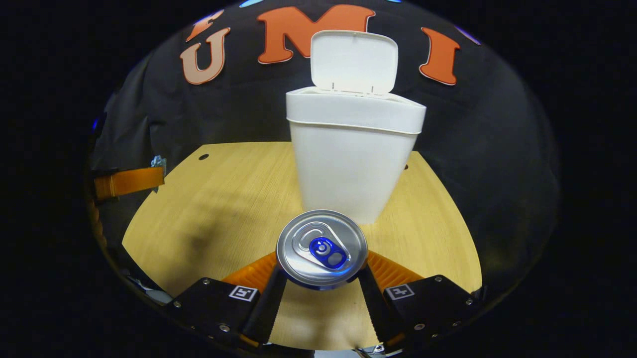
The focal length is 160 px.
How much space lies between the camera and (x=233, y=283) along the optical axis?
0.071 m

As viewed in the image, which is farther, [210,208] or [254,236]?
[210,208]

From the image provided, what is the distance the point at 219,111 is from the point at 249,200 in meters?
0.474

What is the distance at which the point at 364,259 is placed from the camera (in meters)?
0.098

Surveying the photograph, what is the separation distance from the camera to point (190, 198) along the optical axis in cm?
34.5

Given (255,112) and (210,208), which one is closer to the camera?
(210,208)

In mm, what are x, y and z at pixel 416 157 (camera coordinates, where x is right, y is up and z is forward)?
(369, 110, 521)

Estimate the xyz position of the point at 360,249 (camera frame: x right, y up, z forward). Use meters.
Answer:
(0.029, -0.053, 0.102)

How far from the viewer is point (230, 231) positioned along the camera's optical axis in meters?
0.267

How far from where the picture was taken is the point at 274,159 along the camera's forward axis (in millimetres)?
483

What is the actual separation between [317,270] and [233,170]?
0.449 meters

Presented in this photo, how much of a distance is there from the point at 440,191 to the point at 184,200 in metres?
0.752

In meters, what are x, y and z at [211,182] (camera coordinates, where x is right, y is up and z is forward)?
(-0.321, 0.004, 0.394)

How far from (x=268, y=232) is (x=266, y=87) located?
48.7cm

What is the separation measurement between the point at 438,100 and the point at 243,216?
2.580ft

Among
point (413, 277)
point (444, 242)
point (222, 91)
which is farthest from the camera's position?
point (222, 91)

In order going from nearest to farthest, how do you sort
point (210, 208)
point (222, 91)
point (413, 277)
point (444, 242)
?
point (413, 277) → point (444, 242) → point (210, 208) → point (222, 91)

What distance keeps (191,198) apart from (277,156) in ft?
1.034

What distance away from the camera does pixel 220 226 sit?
0.904ft

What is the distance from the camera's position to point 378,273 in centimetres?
8.9

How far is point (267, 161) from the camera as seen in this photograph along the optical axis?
0.472 meters

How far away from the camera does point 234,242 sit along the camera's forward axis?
0.816 feet

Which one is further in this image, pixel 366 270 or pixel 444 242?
pixel 444 242
